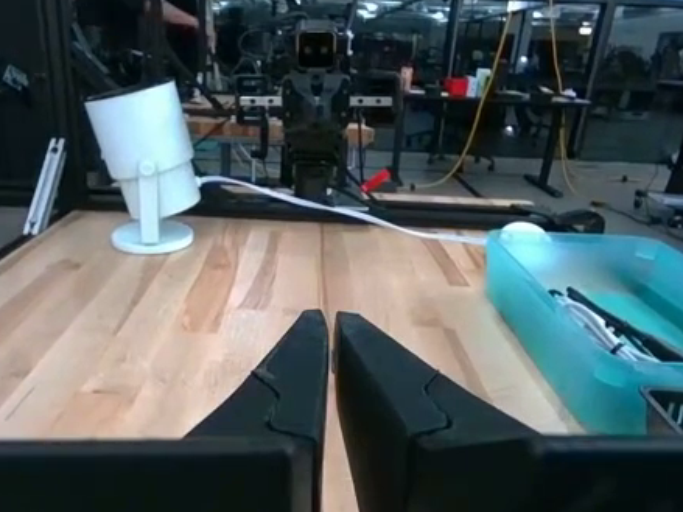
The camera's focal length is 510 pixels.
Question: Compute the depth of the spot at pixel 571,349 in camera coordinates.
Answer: approximately 392 mm

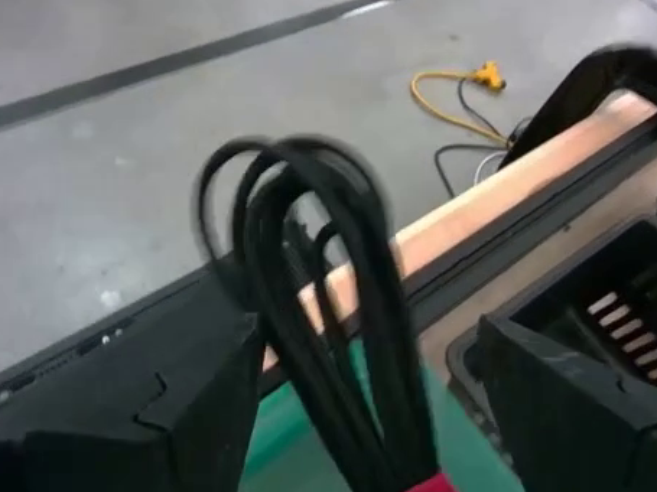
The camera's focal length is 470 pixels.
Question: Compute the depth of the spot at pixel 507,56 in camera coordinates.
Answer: approximately 1701 mm

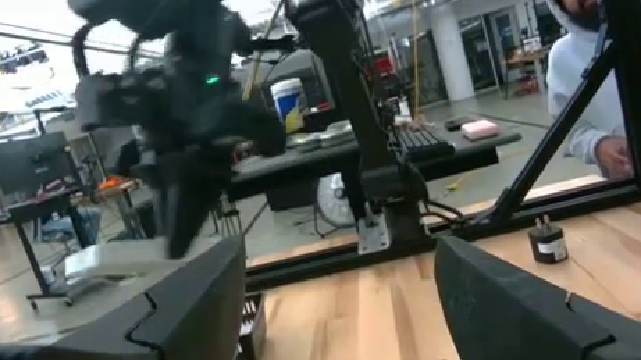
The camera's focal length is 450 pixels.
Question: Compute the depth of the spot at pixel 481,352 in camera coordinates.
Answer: approximately 86 mm

